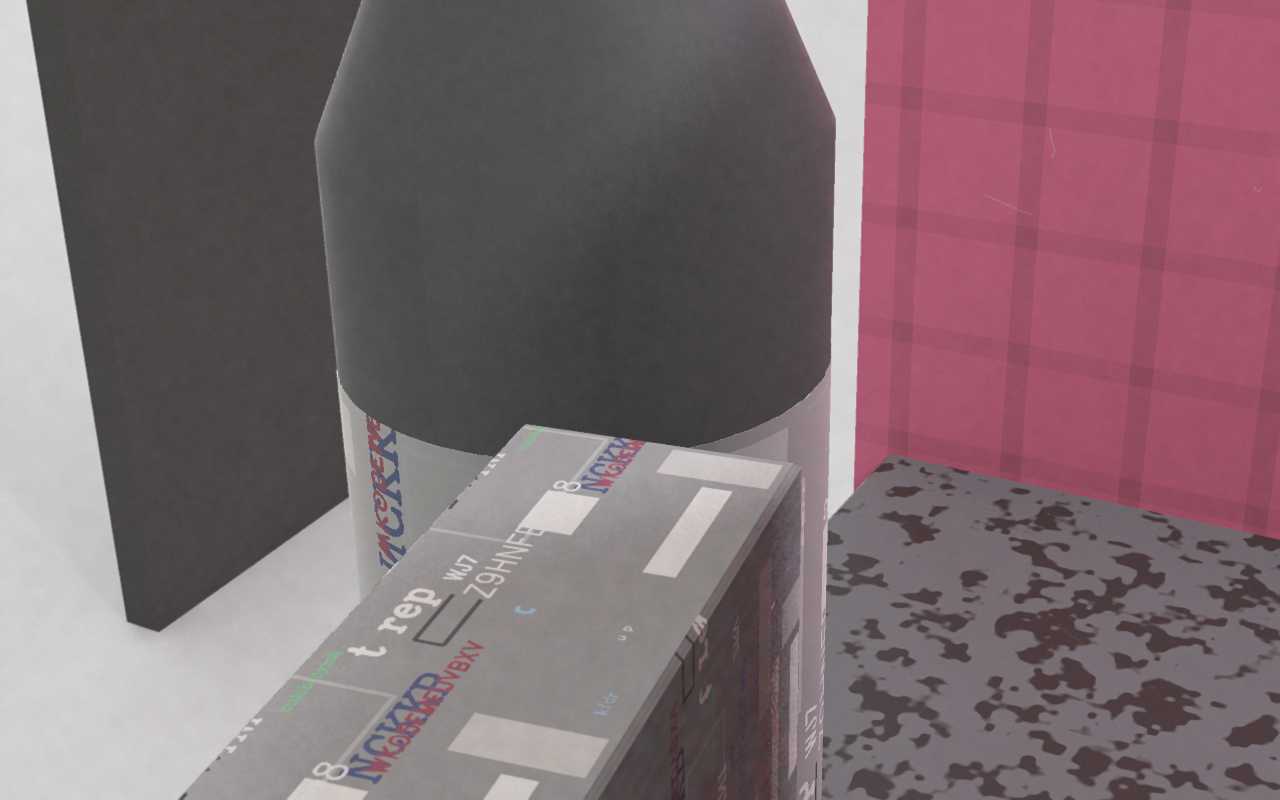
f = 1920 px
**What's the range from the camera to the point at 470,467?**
Estimated at 26.7 cm.

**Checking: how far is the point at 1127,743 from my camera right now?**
The camera is 45.2 cm from the point at 1127,743.

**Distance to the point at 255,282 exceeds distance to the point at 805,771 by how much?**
Looks like 174.7 cm.

